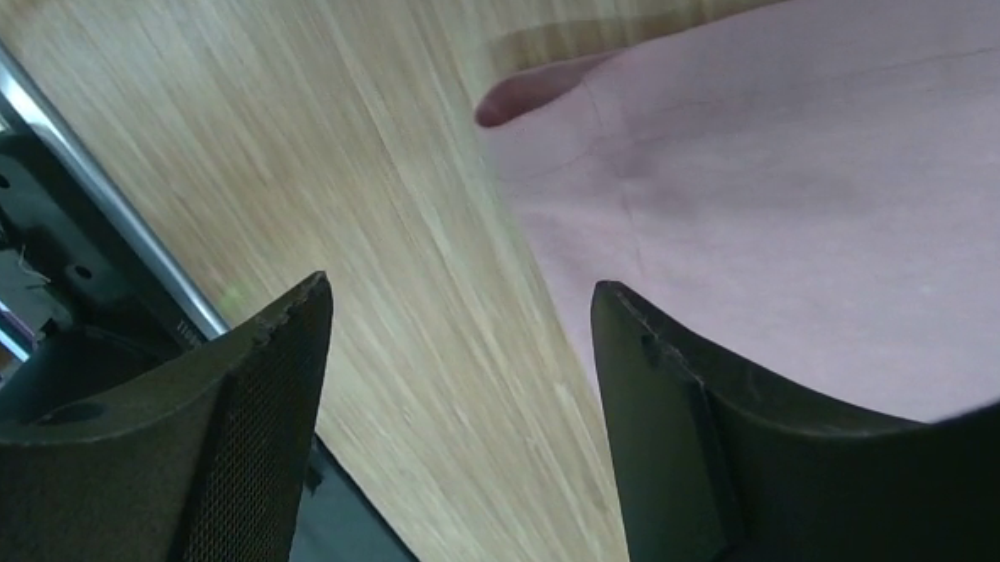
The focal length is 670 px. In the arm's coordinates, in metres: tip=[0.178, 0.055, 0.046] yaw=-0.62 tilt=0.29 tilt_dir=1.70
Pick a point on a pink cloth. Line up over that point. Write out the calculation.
Pink cloth: pixel (792, 171)
Spot straight below the gripper: (495, 192)
Offset right in the image ≈ 0.072 m
Offset up in the image ≈ 0.018 m
Image right, in the arm's axes = (cos(yaw), sin(yaw)) = (cos(-0.62), sin(-0.62)) = (0.814, -0.581)
Image up, in the arm's axes = (-sin(yaw), cos(yaw)) = (0.581, 0.814)
Move = offset right × image right + offset up × image up = 0.072 × (0.814, -0.581) + 0.018 × (0.581, 0.814) = (0.069, -0.027) m
New position = tip + move = (0.178, 0.055) + (0.069, -0.027) = (0.247, 0.028) m
Distance to move = √(0.069² + (-0.027)²) = 0.074 m
Lined up to begin with (within 0.02 m)? 0.074 ≥ 0.02, so no
